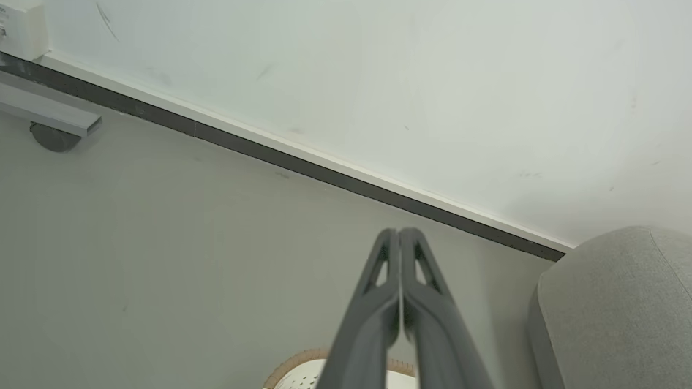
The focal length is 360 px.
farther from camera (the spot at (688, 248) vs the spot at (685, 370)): the spot at (688, 248)
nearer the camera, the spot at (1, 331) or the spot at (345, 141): the spot at (1, 331)
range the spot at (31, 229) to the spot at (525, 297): 0.833 metres
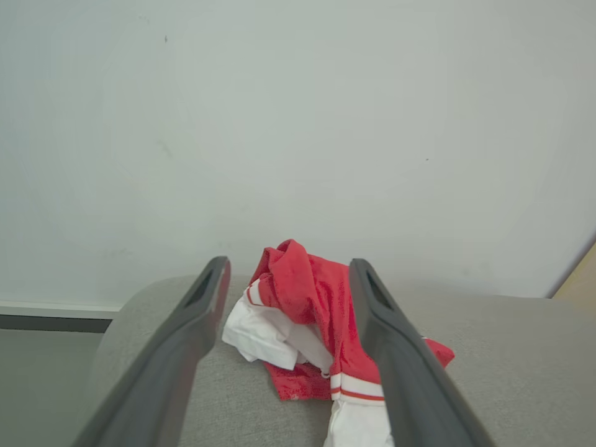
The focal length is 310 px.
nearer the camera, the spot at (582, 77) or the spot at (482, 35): the spot at (482, 35)
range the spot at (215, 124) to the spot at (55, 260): 0.374 metres
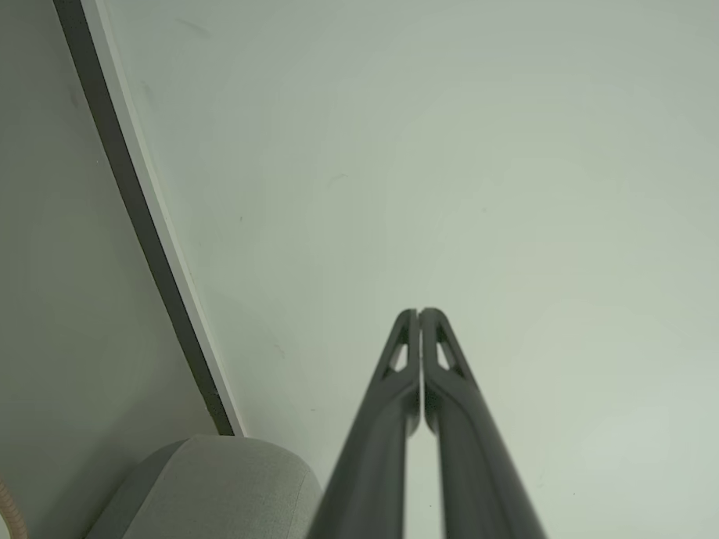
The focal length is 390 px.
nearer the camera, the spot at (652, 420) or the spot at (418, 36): the spot at (418, 36)
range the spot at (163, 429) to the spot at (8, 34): 0.652 metres
